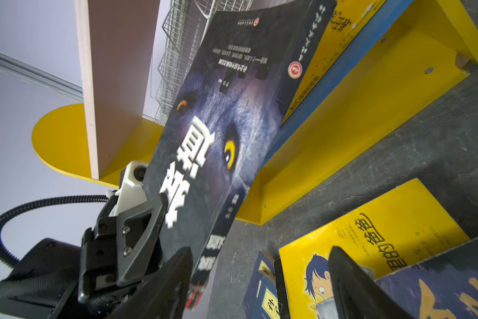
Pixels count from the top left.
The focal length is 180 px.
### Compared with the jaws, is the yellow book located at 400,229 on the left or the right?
right

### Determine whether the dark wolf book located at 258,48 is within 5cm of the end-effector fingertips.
no

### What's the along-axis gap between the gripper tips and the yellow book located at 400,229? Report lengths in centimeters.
7.3cm

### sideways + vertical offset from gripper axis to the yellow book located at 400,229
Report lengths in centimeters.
15.1cm right, 6.4cm down

